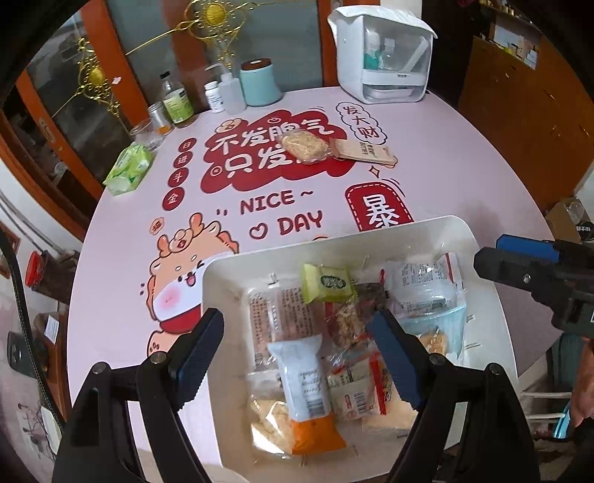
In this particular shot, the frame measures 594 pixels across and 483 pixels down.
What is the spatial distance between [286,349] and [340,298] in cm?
8.8

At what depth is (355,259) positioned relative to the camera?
26.9 centimetres

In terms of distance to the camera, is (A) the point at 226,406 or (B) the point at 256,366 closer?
(A) the point at 226,406

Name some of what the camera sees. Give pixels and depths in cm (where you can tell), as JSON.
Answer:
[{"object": "tan bar", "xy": [362, 150], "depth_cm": 38.2}, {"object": "glass", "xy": [147, 132]}, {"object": "white tray", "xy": [460, 230], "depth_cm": 22.4}, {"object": "white box appliance", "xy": [382, 55]}, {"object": "teal canister", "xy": [257, 84], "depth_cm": 48.8}, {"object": "pink round table", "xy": [111, 260], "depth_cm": 35.4}]

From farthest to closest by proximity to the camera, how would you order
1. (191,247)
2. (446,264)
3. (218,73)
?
(218,73) → (191,247) → (446,264)

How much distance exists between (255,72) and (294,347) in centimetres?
62.2

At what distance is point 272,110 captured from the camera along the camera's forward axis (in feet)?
1.740

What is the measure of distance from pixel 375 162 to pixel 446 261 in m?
0.238

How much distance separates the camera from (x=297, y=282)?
28.3 cm

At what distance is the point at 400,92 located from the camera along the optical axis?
47.8 centimetres

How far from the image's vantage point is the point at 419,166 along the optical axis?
1.255 feet

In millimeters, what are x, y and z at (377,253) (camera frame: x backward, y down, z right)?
(-264, 2, 100)

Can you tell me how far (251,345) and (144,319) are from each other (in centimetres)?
18.6

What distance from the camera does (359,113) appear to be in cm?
49.0

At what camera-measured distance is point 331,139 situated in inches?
15.62

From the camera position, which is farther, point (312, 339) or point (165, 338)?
point (165, 338)

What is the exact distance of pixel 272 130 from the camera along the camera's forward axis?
18.76 inches

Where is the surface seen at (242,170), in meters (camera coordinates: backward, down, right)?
(-0.415, -0.157, -0.102)
